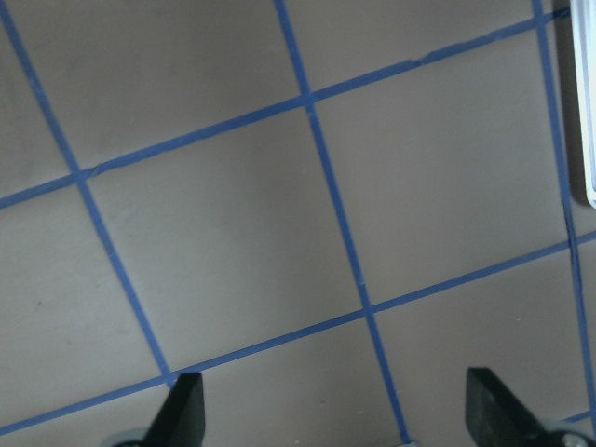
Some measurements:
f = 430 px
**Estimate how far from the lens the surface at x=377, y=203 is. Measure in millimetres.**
459 mm.

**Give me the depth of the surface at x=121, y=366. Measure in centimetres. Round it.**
49 cm.

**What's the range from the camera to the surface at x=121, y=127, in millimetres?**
420 mm.

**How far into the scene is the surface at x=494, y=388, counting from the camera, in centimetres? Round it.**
13 cm.

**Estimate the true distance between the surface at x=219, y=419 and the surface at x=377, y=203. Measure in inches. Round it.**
12 in.

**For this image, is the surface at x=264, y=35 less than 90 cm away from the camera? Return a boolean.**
True

